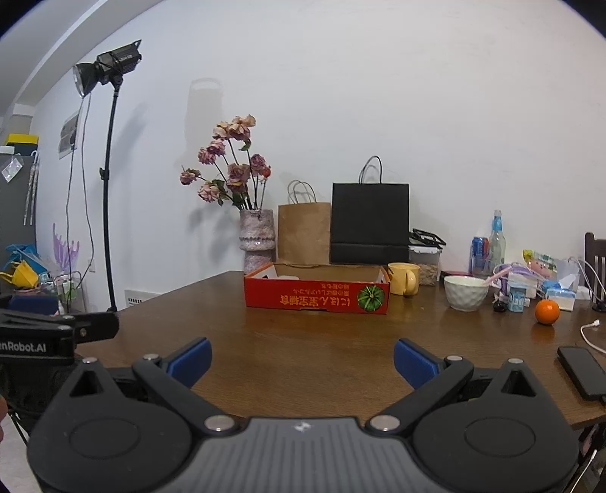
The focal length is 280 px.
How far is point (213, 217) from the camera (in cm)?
115.7
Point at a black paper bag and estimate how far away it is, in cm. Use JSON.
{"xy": [369, 218], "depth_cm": 87.4}
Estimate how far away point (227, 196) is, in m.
0.98
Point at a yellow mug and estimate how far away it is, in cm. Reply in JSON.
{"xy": [402, 274], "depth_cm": 74.2}
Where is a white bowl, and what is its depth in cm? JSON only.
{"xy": [466, 293], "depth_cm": 57.3}
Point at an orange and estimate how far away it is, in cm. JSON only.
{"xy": [544, 305], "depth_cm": 46.2}
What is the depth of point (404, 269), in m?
0.74
